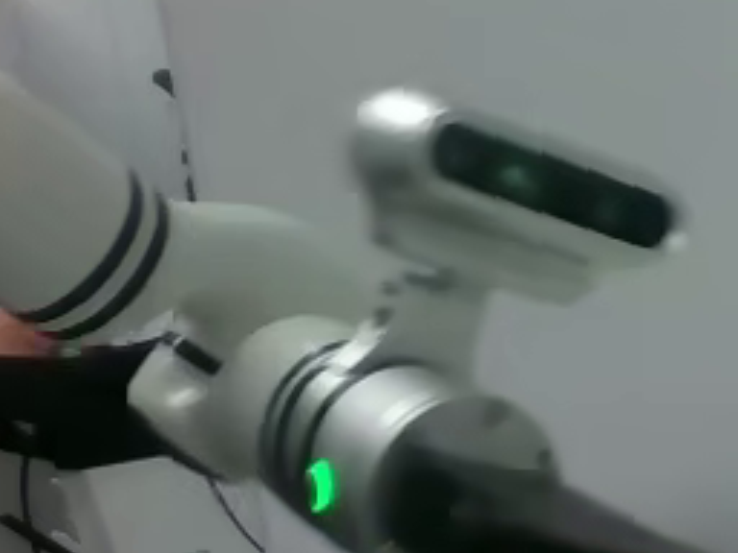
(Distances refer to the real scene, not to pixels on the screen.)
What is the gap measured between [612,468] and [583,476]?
0.055 ft

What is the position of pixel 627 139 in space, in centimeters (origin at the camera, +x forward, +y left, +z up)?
(94.2, -14.0, 7.5)

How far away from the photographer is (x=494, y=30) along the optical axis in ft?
3.070

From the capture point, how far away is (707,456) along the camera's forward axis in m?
0.959

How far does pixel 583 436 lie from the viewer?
96.0 centimetres

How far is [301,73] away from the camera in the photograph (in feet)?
3.080

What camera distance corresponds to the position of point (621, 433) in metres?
0.959

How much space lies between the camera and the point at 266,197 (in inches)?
37.14

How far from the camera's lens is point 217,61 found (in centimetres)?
93.9

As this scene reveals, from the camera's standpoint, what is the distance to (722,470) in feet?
3.146

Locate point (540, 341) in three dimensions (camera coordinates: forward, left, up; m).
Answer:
(0.956, -0.094, -0.036)

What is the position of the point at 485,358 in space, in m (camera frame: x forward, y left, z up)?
(0.956, -0.064, -0.045)

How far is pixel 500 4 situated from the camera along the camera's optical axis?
934mm

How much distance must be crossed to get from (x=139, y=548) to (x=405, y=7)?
0.999m
